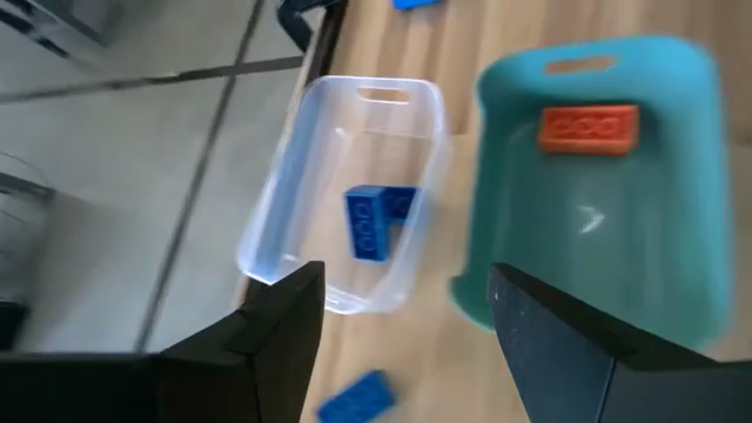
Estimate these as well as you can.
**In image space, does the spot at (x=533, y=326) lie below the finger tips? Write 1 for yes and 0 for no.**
1

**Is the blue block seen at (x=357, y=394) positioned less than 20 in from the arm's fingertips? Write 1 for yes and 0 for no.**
1

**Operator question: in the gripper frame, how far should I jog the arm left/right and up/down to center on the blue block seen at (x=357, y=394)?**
1.1 in to the left / 7.5 in down

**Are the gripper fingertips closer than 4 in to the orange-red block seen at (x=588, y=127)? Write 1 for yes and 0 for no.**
0

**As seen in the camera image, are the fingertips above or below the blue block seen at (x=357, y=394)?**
above

